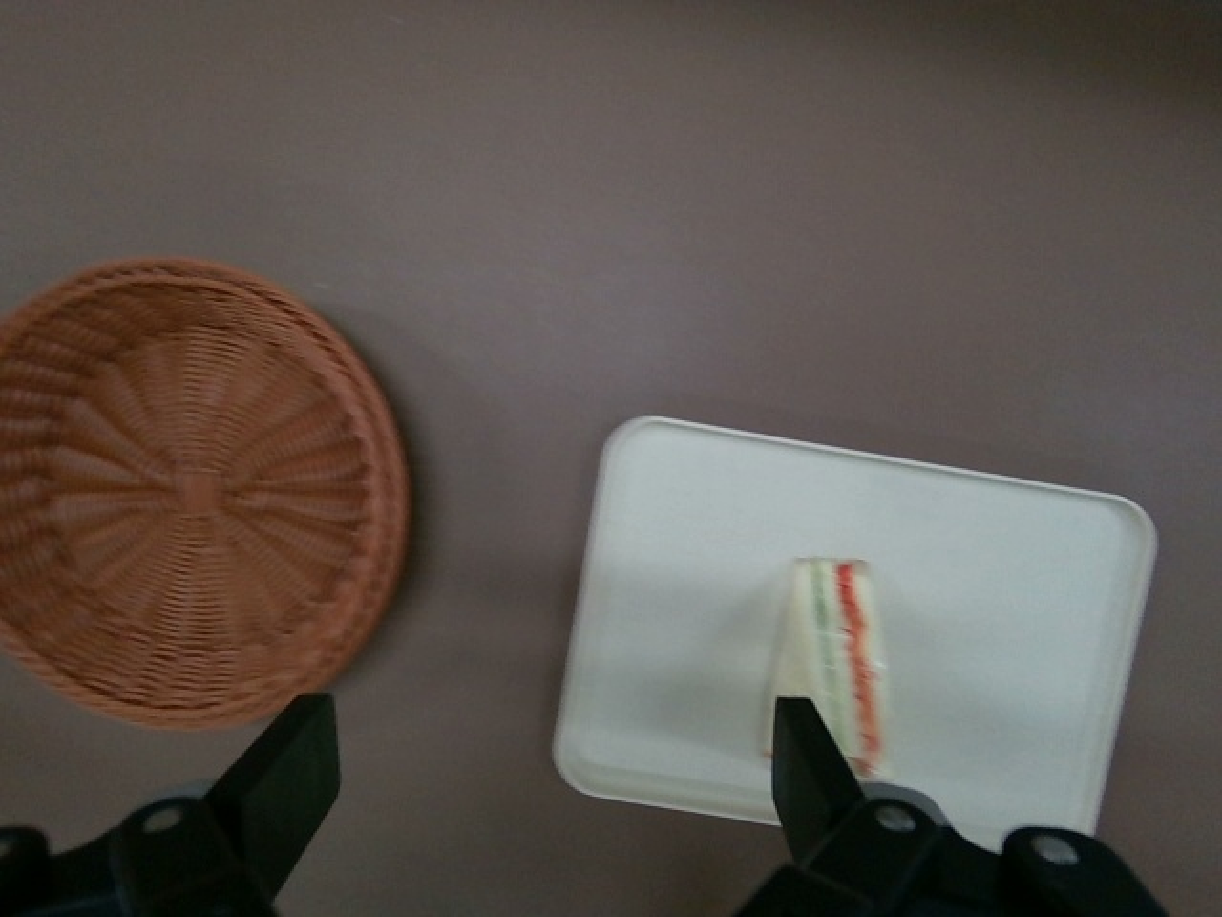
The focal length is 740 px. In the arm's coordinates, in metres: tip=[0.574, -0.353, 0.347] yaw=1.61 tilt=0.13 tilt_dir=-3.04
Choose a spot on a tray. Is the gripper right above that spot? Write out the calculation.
Tray: pixel (688, 574)
Going straight down, the gripper lands at: (600, 528)
Error right in the picture ≈ 0.060 m
Error up in the picture ≈ -0.032 m
Picture right, in the arm's axes = (cos(yaw), sin(yaw)) = (cos(1.61), sin(1.61)) = (-0.039, 0.999)
Picture up, in the arm's axes = (-sin(yaw), cos(yaw)) = (-0.999, -0.039)
Move = error right × picture right + error up × picture up = 0.060 × (-0.039, 0.999) + (-0.032) × (-0.999, -0.039) = (0.030, 0.061) m
Target = tip + move = (0.574, -0.353) + (0.030, 0.061) = (0.604, -0.292) m
Distance to move = √(0.030² + 0.061²) = 0.068 m
Lined up (within 0.02 m)? 0.068 ≥ 0.02, so no
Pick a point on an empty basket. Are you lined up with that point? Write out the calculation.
Empty basket: pixel (180, 488)
Going straight down, the gripper lands at: (600, 528)
Error right in the picture ≈ -0.282 m
Error up in the picture ≈ 0.032 m
Picture right, in the arm's axes = (cos(yaw), sin(yaw)) = (cos(1.61), sin(1.61)) = (-0.039, 0.999)
Picture up, in the arm's axes = (-sin(yaw), cos(yaw)) = (-0.999, -0.039)
Move = error right × picture right + error up × picture up = -0.282 × (-0.039, 0.999) + 0.032 × (-0.999, -0.039) = (-0.021, -0.283) m
Target = tip + move = (0.574, -0.353) + (-0.021, -0.283) = (0.553, -0.636) m
Distance to move = √((-0.021)² + (-0.283)²) = 0.284 m
Lined up (within 0.02 m)? 0.284 ≥ 0.02, so no
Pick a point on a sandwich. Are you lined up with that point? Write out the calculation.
Sandwich: pixel (833, 639)
Going straight down, the gripper lands at: (600, 528)
Error right in the picture ≈ 0.146 m
Error up in the picture ≈ -0.067 m
Picture right, in the arm's axes = (cos(yaw), sin(yaw)) = (cos(1.61), sin(1.61)) = (-0.039, 0.999)
Picture up, in the arm's axes = (-sin(yaw), cos(yaw)) = (-0.999, -0.039)
Move = error right × picture right + error up × picture up = 0.146 × (-0.039, 0.999) + (-0.067) × (-0.999, -0.039) = (0.061, 0.148) m
Target = tip + move = (0.574, -0.353) + (0.061, 0.148) = (0.635, -0.205) m
Distance to move = √(0.061² + 0.148²) = 0.160 m
Lined up (within 0.02 m)? 0.160 ≥ 0.02, so no
